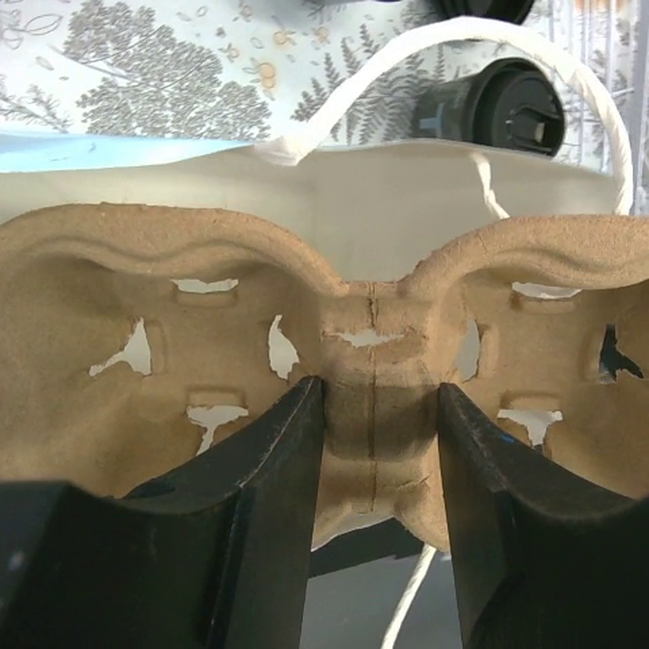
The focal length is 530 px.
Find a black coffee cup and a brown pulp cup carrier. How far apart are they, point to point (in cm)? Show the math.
Black coffee cup: pixel (507, 107), depth ~ 35.6 cm
Brown pulp cup carrier: pixel (60, 283), depth ~ 13.8 cm
Offset across the image ~ 21.7 cm
Depth offset = 35.6 - 13.8 = 21.8 cm
Distance = sqrt(offset across the image**2 + depth offset**2) = sqrt(21.7**2 + 21.8**2) = 30.8 cm
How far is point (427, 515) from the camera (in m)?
0.153
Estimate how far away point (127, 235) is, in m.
0.123
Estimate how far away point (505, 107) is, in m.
0.354
